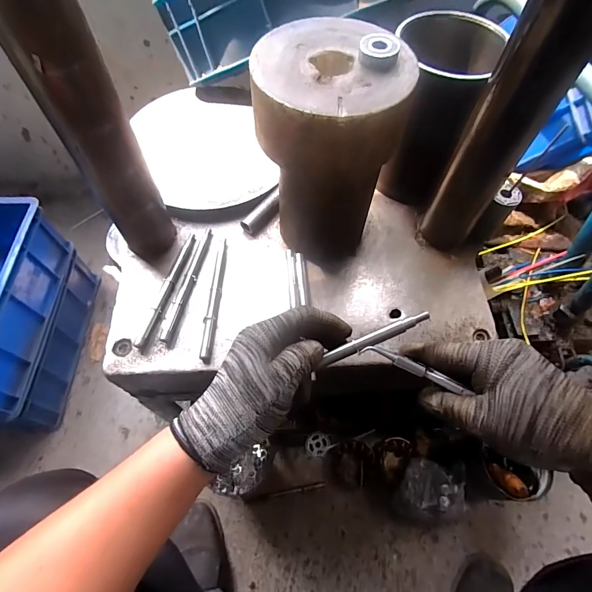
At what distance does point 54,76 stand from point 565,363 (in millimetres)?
669

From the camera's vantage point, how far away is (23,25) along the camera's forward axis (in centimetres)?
25.2

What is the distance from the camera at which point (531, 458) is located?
26.0cm

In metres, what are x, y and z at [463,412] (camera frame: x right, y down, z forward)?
(0.129, 0.090, 0.286)

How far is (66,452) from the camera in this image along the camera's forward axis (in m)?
0.774

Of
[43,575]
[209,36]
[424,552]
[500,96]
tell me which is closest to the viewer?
[43,575]

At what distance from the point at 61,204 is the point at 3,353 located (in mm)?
604

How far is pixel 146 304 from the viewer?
1.462 ft

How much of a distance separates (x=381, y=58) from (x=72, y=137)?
0.918 ft

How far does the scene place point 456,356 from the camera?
30.0 cm

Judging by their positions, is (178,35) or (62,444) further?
(62,444)

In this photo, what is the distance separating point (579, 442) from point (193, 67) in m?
0.660

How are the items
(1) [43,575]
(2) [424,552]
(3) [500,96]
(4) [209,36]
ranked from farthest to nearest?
1. (2) [424,552]
2. (4) [209,36]
3. (3) [500,96]
4. (1) [43,575]

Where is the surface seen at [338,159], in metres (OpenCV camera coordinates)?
(0.037, -0.119, 0.325)

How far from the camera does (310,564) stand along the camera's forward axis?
27.32 inches

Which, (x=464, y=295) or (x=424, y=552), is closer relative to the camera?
(x=464, y=295)

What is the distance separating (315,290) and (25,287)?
0.584 meters

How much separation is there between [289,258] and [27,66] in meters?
0.304

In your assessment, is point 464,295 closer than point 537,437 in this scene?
No

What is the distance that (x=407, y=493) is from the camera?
681 mm

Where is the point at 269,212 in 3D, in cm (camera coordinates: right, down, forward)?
(-3.6, -11.4, 50.8)

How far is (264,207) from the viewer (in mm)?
503

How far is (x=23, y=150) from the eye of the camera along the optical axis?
3.328 feet
